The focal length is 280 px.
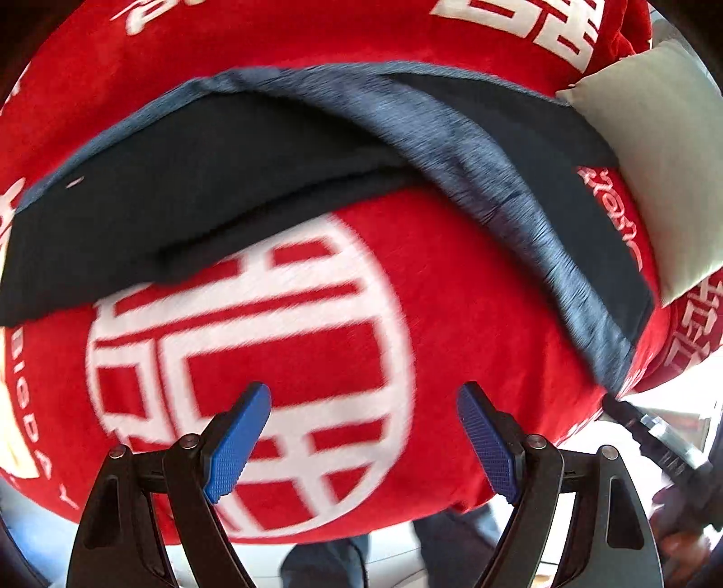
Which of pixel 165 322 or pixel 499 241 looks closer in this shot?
pixel 165 322

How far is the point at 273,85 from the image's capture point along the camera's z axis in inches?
6.64

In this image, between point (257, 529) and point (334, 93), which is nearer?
point (257, 529)

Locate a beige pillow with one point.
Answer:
(655, 149)

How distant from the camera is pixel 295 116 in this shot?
0.169m

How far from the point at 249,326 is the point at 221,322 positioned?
0.060 ft

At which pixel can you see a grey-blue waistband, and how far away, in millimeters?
(497, 181), 166 millimeters

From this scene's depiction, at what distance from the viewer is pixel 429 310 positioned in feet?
0.568

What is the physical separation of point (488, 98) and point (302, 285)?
256 mm

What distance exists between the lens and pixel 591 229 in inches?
7.03

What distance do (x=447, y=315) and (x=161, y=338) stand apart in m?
0.187

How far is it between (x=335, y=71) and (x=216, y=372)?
0.248 m

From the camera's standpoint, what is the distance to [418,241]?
17.8cm

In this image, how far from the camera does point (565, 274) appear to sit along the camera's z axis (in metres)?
0.170

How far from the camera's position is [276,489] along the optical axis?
14.2cm

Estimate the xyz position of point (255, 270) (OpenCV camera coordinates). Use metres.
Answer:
(-0.066, -0.023, 0.158)

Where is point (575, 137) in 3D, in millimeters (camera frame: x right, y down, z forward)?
(257, -208, 216)

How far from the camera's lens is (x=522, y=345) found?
7.20 inches
